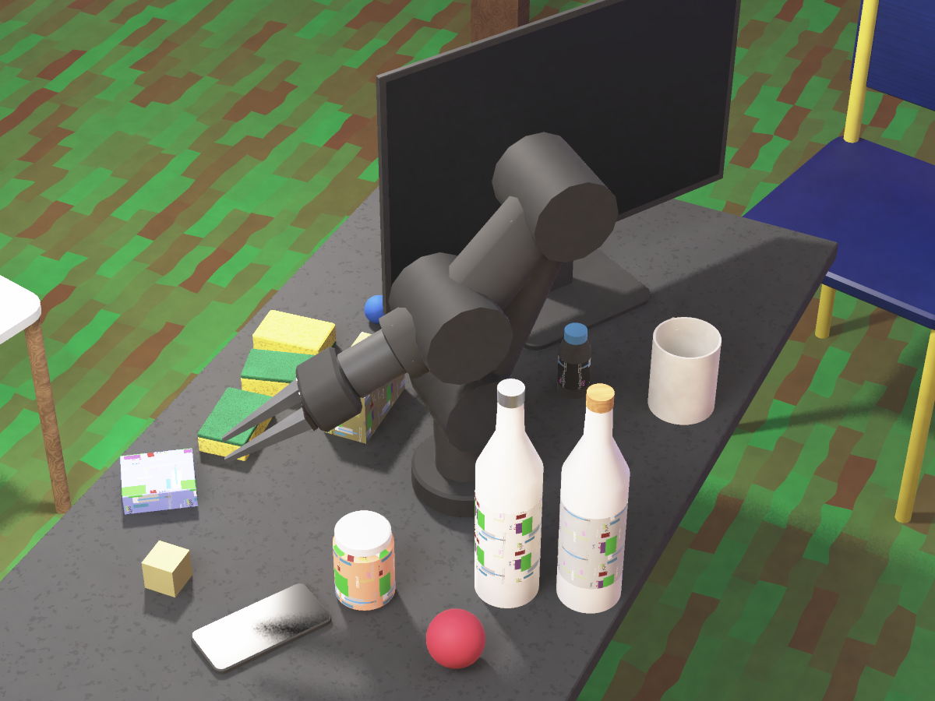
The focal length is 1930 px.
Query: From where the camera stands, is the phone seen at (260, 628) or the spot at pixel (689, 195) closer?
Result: phone seen at (260, 628)
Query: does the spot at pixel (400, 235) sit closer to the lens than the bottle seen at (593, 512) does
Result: no
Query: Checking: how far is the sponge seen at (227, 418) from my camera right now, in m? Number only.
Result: 2.45
